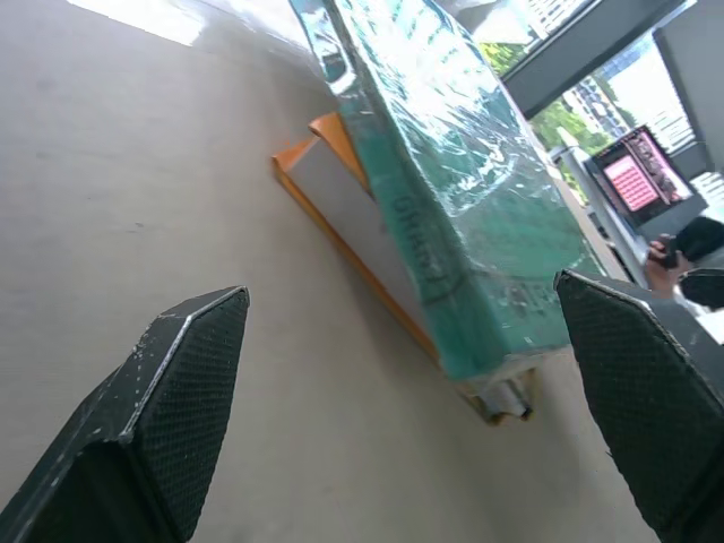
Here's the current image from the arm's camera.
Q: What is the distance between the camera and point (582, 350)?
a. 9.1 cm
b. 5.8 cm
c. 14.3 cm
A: a
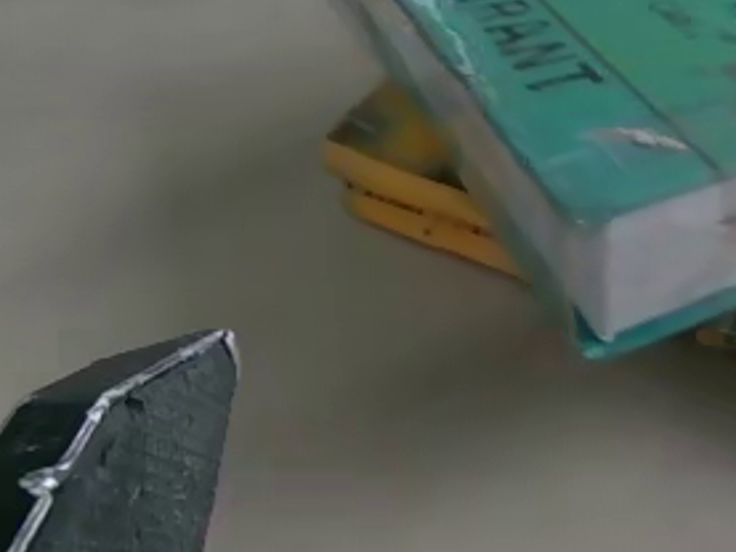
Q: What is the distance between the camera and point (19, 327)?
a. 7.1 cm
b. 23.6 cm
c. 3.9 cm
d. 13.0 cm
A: b
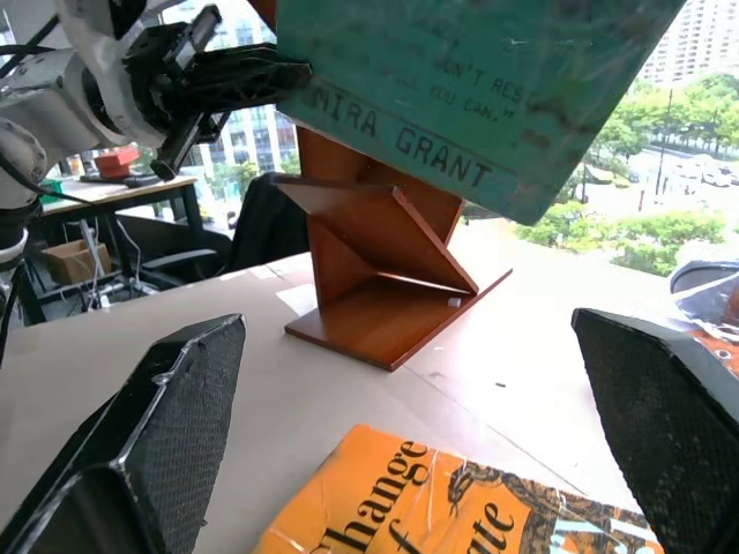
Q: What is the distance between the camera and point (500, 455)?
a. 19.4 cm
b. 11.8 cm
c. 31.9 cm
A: c
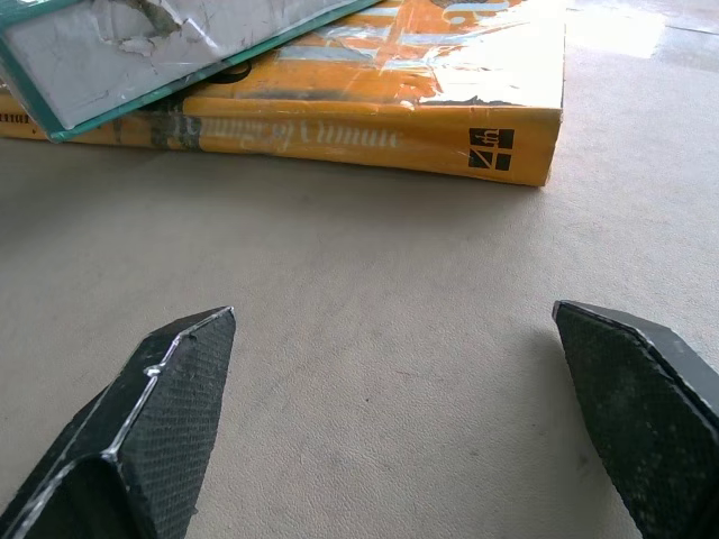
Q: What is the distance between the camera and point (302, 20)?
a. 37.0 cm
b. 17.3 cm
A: b
